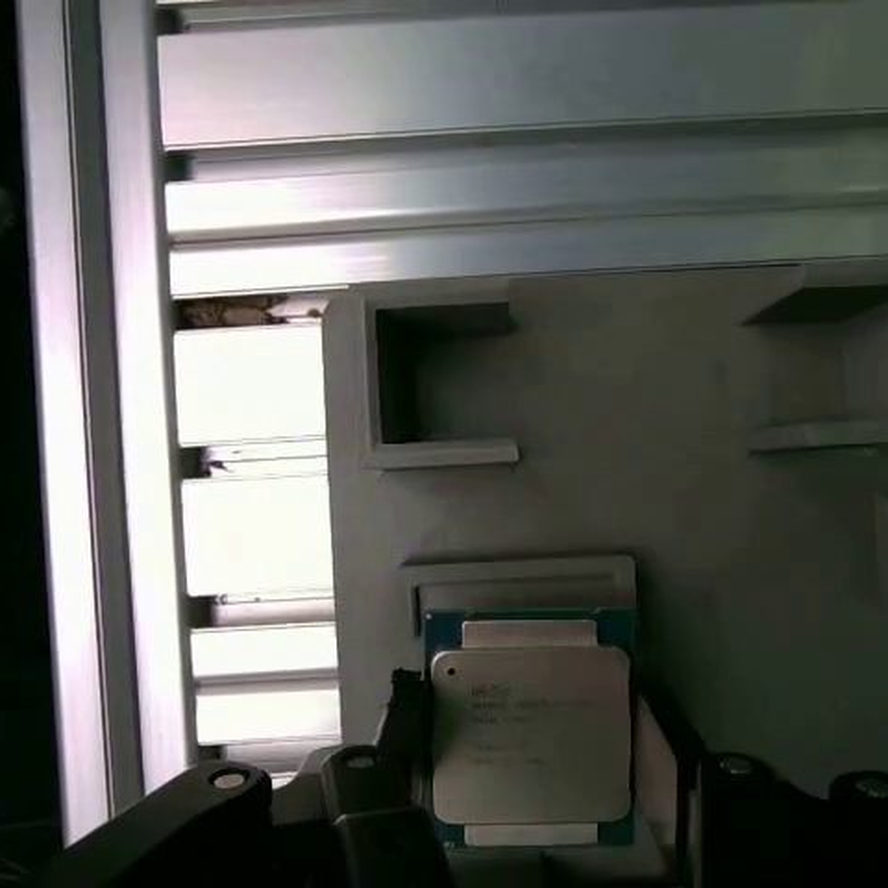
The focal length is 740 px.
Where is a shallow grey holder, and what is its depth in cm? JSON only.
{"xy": [861, 343], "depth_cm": 17.8}
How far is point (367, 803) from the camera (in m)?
0.098
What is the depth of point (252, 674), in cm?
19.4
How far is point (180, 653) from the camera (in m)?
0.194
